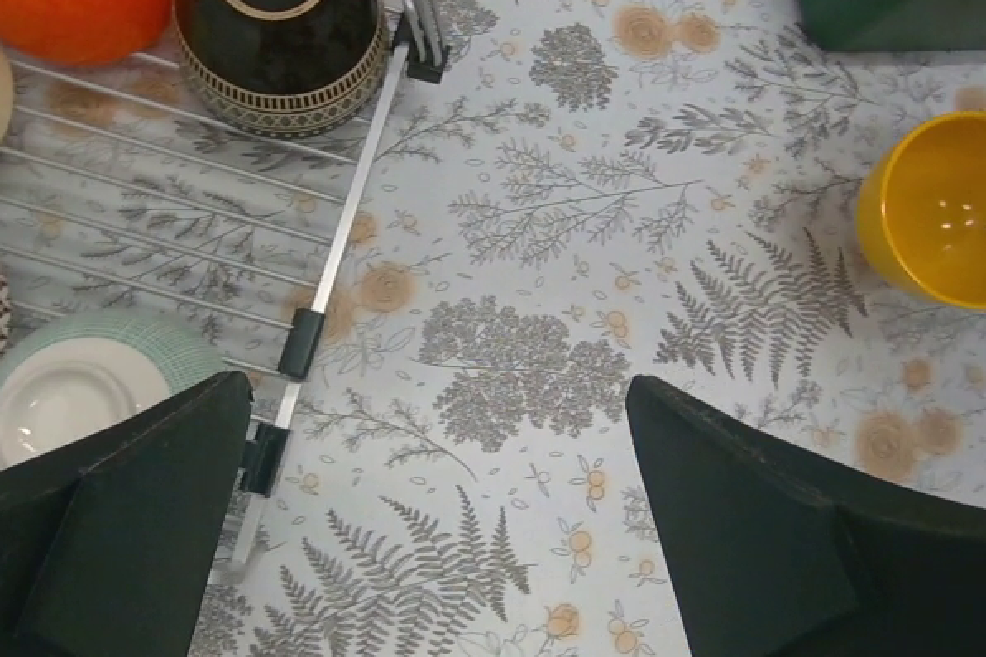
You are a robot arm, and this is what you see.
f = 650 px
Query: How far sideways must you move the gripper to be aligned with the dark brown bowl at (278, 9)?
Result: Left 73 millimeters
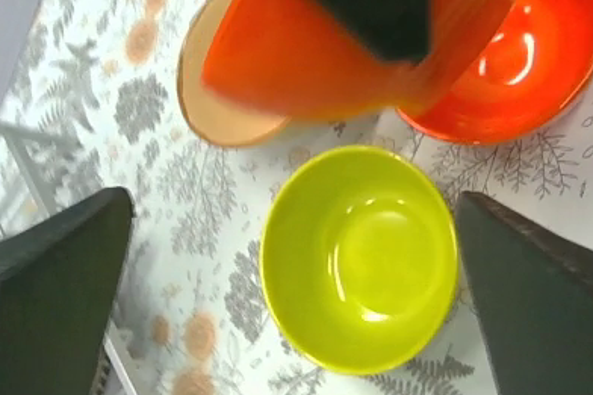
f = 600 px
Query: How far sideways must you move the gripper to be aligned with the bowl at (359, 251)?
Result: Right 36 millimeters
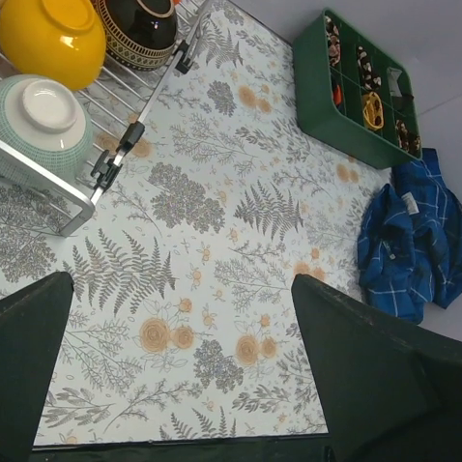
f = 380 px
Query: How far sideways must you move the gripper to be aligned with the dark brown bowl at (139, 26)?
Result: Left 51 millimeters
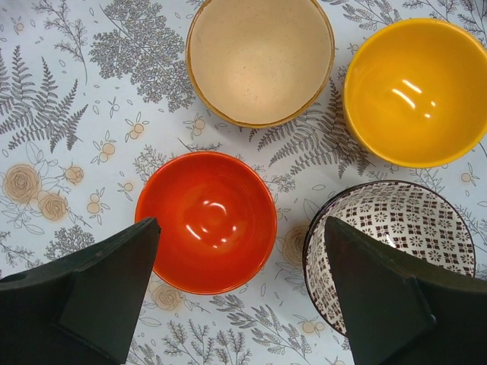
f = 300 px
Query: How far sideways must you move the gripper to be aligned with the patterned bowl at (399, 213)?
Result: Right 126 millimeters
